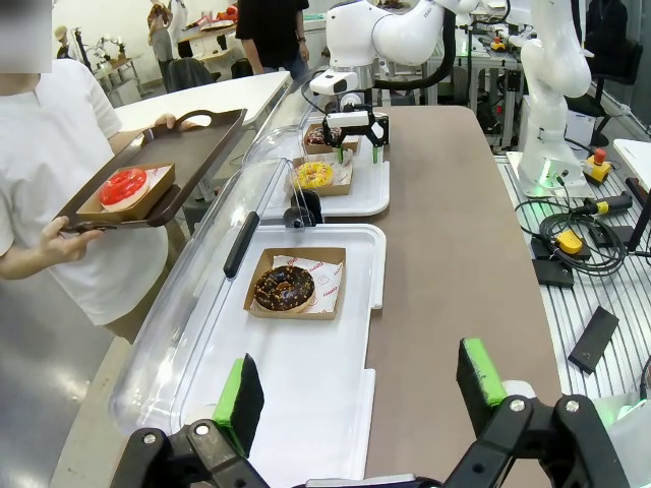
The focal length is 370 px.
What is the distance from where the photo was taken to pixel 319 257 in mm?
609

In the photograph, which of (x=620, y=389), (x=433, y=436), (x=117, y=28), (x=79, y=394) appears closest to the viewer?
(x=433, y=436)

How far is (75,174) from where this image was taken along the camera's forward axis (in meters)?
0.593

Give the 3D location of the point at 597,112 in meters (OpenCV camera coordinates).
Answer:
(1.650, -0.831, 1.684)

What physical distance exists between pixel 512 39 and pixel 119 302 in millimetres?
2451

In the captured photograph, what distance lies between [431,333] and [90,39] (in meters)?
5.326

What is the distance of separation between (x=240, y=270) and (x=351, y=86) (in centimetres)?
39.2

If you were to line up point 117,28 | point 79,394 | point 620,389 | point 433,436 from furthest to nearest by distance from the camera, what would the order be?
point 117,28 → point 79,394 → point 620,389 → point 433,436

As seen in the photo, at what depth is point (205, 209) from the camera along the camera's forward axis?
5.481ft

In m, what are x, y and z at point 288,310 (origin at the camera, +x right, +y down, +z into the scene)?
(-0.053, 0.088, 0.524)

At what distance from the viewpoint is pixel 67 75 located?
0.570 meters

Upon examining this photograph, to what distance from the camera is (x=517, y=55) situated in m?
1.900

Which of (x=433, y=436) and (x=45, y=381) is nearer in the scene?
(x=433, y=436)

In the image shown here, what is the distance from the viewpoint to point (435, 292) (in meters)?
0.544

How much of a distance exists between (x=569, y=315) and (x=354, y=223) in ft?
1.566

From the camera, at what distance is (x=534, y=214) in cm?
84.2

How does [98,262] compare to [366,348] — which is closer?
[366,348]

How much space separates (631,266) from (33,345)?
2.815 metres

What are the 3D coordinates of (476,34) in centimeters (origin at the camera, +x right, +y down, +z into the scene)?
(115.3, -164.1, 230.7)

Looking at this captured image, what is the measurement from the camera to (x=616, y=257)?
68.3cm

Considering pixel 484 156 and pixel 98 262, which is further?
pixel 484 156

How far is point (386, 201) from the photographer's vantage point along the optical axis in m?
0.677

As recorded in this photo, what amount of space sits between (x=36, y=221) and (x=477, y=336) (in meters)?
0.770
